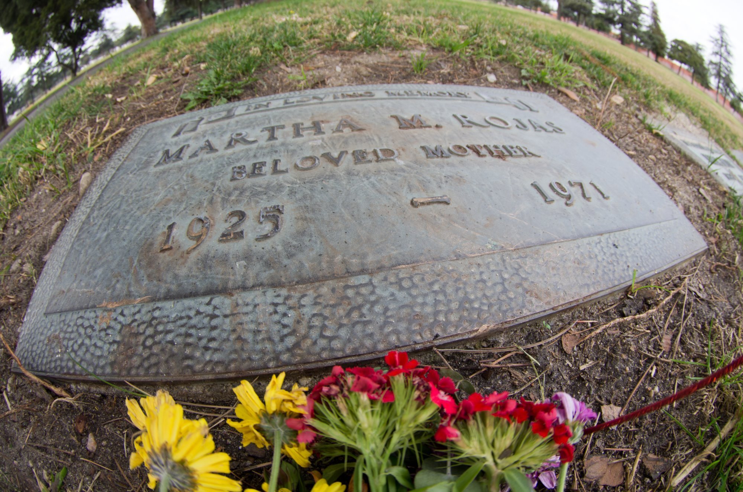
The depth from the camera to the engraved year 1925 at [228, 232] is 14.8 inches.
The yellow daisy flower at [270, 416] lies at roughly 10.2 inches from the camera.
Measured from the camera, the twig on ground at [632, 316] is 16.3 inches away.
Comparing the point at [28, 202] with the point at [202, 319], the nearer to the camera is the point at [202, 319].
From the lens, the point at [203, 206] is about 15.9 inches away.
